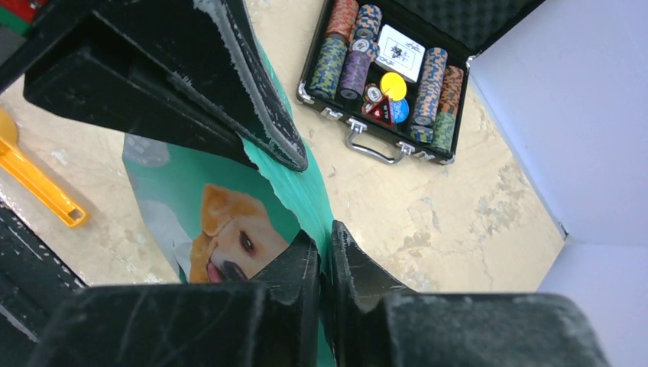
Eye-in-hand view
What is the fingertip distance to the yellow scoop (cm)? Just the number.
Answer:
40.3
